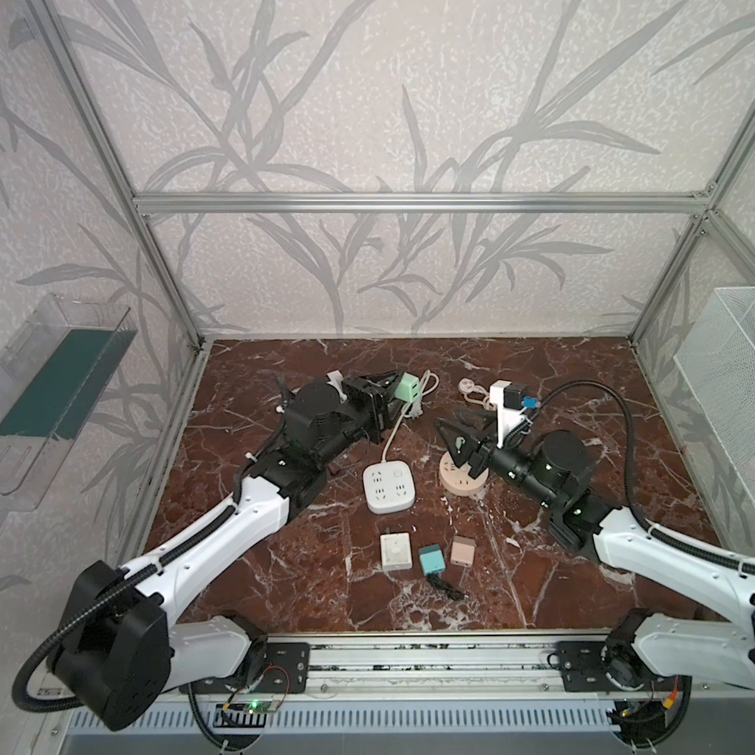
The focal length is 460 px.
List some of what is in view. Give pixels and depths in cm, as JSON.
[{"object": "pink plug adapter", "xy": [463, 552], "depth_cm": 85.7}, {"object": "white square power strip", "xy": [389, 486], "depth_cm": 93.5}, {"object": "white square plug adapter", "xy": [396, 550], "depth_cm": 85.3}, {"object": "teal plug adapter black cord", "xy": [431, 557], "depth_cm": 85.4}]
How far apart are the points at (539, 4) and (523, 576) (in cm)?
96.6
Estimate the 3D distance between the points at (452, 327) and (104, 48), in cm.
90.3
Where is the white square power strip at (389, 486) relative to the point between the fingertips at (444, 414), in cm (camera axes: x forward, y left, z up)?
19.2, 9.1, -15.9
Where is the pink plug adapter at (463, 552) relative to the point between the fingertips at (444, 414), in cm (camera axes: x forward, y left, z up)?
11.5, -4.7, -26.3
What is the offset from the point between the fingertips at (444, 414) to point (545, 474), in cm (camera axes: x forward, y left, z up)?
-13.8, -11.7, -6.7
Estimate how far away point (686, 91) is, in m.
0.832
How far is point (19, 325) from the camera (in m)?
0.704
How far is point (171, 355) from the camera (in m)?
1.183
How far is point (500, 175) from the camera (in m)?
0.951
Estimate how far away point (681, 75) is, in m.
0.815
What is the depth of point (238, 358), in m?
1.197
